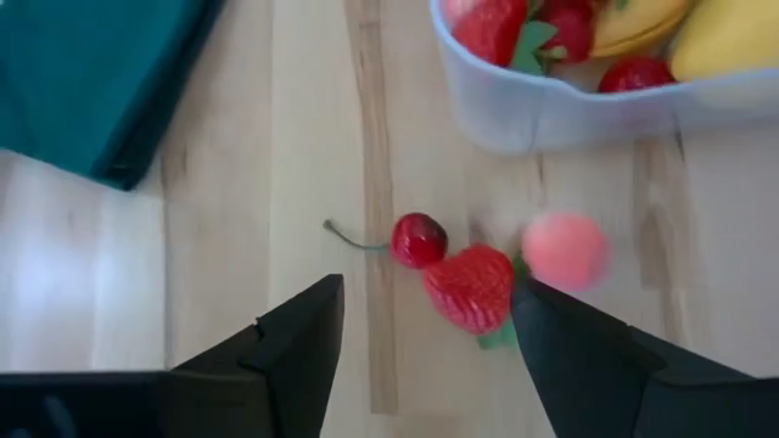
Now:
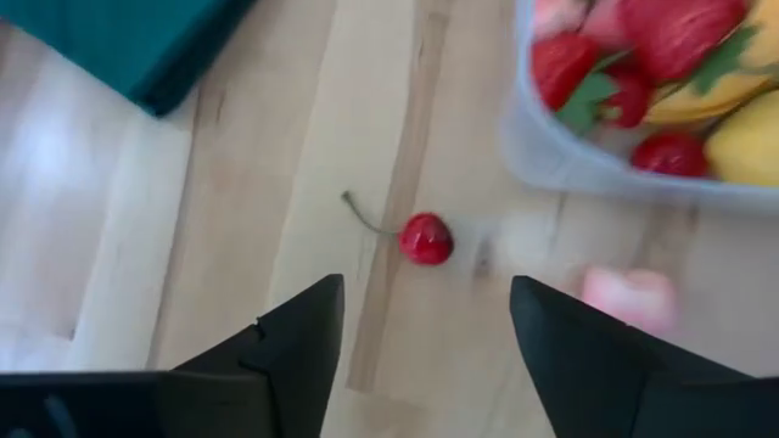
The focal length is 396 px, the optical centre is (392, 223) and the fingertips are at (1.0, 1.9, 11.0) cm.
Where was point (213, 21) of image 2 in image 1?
[167, 71]
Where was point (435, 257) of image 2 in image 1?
[432, 255]
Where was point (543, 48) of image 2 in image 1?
[472, 19]
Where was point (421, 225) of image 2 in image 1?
[408, 227]
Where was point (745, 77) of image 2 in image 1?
out of view
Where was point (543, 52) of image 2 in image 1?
[473, 24]
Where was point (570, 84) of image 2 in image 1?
[509, 41]
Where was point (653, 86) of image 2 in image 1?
[591, 15]
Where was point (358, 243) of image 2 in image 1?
[349, 265]
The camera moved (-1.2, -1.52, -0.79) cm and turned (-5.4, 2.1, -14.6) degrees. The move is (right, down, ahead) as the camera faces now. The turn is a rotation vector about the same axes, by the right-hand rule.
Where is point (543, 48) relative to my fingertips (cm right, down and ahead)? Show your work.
Same point in image 1: (472, 19)
Lens distortion: small
With the camera's turn undone = (472, 19) rotated by (5.4, -2.1, 14.6) degrees = (517, -1)
Disparity in y = -1 - 48 = -49 px
Pixels from centre = -1 - 223 = -224 px
Depth = (focal length · move down - pixels from centre · move ahead) / disparity = (396 · (-1.52) - (-224) · (-0.79)) / (-49) = (-601.92 - 176.96) / (-49) = -778.88 / (-49) = 15.9 cm
Right of the camera = (x - centre x) · depth / focal length = (543 - 392) · 15.9 / 396 = 6.1 cm
Down from the camera = (y - centre y) · depth / focal length = (48 - 223) · 15.9 / 396 = -7.0 cm
Offset = (right, down, depth) - fingertips = (6.1, -7.0, 15.9) - (1.0, 1.9, 11.0) = (5.1, -8.9, 4.9) cm
Would the fingertips close on that exact spot? no
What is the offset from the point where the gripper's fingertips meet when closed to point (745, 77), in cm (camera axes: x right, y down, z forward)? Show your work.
Same point in image 1: out of view, so can't triangulate
Depth ≈ 13.8 cm
Right of the camera ≈ 12.5 cm
Down from the camera ≈ -5.2 cm
Offset = (right, down, depth) - fingertips = (12.5, -5.2, 13.8) - (1.0, 1.9, 11.0) = (11.5, -7.1, 2.8) cm
Would the fingertips close on that exact spot? no
